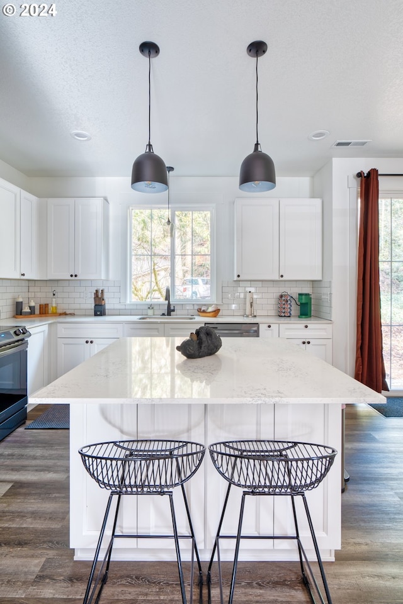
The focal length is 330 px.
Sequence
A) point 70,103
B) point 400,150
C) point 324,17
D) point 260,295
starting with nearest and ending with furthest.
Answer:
1. point 324,17
2. point 70,103
3. point 400,150
4. point 260,295

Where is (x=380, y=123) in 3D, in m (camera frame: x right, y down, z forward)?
(1.65, -1.65, 3.04)

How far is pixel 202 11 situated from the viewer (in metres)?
1.78

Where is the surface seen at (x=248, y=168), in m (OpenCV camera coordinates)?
(0.28, -0.81, 1.99)

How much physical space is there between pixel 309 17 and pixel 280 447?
2.29 metres

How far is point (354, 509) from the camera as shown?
1998 mm

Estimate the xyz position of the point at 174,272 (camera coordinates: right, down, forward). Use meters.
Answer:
(-0.38, -0.42, 4.57)

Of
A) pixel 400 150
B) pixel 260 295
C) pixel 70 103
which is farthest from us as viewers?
pixel 260 295

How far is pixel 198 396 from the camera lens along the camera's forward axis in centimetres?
123

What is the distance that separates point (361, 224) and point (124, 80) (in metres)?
2.87

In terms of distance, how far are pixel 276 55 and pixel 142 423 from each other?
2362mm

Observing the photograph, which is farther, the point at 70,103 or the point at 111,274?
the point at 111,274

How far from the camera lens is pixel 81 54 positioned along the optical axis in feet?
6.94

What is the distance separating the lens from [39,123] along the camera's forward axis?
2.99m

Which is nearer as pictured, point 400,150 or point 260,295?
point 400,150

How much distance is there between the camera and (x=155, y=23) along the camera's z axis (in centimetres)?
187

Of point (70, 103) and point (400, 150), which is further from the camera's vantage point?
point (400, 150)

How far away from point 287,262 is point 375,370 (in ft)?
5.34

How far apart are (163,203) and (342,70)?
2.71m

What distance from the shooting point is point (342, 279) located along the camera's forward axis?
3906 mm

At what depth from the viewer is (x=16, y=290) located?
429 centimetres

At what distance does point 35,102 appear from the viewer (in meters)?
2.66

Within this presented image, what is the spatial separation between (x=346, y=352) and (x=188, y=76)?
3241 millimetres
